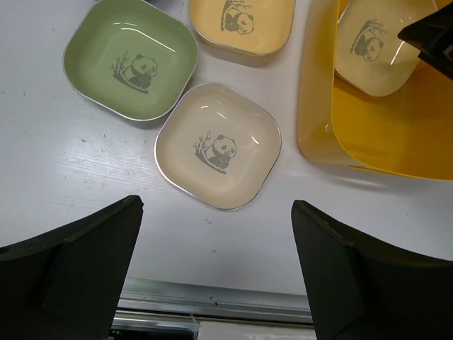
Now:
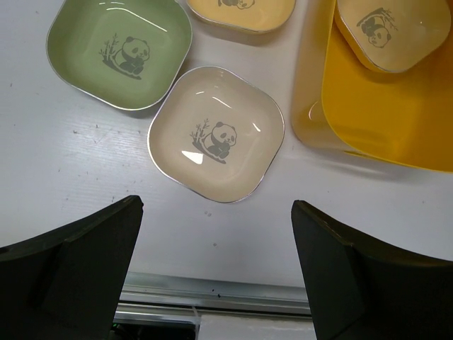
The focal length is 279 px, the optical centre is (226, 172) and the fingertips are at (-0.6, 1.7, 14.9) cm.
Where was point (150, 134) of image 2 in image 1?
[156, 143]
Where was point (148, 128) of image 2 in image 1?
[155, 138]
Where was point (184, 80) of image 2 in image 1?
[189, 95]
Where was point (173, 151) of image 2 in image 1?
[176, 160]
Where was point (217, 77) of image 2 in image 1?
[220, 93]
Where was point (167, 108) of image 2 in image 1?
[173, 120]
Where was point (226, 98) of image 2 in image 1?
[227, 113]
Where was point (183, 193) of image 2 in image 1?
[184, 201]
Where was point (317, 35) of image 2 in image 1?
[320, 58]
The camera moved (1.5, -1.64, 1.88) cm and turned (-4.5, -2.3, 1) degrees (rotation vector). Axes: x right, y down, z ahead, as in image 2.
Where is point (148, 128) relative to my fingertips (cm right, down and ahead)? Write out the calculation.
Same point in image 1: (155, 138)
Lens distortion: small
Corrected for the turn = (155, 138) rotated by (4.5, 2.3, -1) degrees = (165, 117)
Disparity in x = 165 - 148 = 17 px
Pixels from centre = 165 - 226 = -61 px
Depth = (focal length × move right - pixels from centre × move ahead) / disparity = (279 × 1.5 - (-61) × 1.88) / 17 = (418.5 - (-114.68)) / 17 = 533.18 / 17 = 31.4 cm
Right of the camera = (x - centre x) × depth / focal length = (148 - 226) × 31.4 / 279 = -8.8 cm
Down from the camera = (y - centre y) × depth / focal length = (128 - 172) × 31.4 / 279 = -5.0 cm
From the fingertips = (right, down, depth) - fingertips = (-8.8, -5.0, 31.4) - (-0.6, 1.7, 14.9) = (-8.2, -6.7, 16.5) cm
If I closed now, would that point be between the fingertips? no
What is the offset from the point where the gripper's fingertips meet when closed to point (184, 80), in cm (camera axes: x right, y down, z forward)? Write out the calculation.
Same point in image 1: (189, 95)
Lens distortion: small
Corrected for the turn = (189, 95) rotated by (4.5, 2.3, -1) degrees = (198, 72)
Disparity in x = 198 - 184 = 14 px
Pixels from centre = 198 - 226 = -28 px
Depth = (focal length × move right - pixels from centre × move ahead) / disparity = (279 × 1.5 - (-28) × 1.88) / 14 = (418.5 - (-52.64)) / 14 = 471.14 / 14 = 33.7 cm
Right of the camera = (x - centre x) × depth / focal length = (184 - 226) × 33.7 / 279 = -5.1 cm
Down from the camera = (y - centre y) × depth / focal length = (80 - 172) × 33.7 / 279 = -11.1 cm
From the fingertips = (right, down, depth) - fingertips = (-5.1, -11.1, 33.7) - (-0.6, 1.7, 14.9) = (-4.5, -12.8, 18.8) cm
If I closed now, would that point be between the fingertips? no
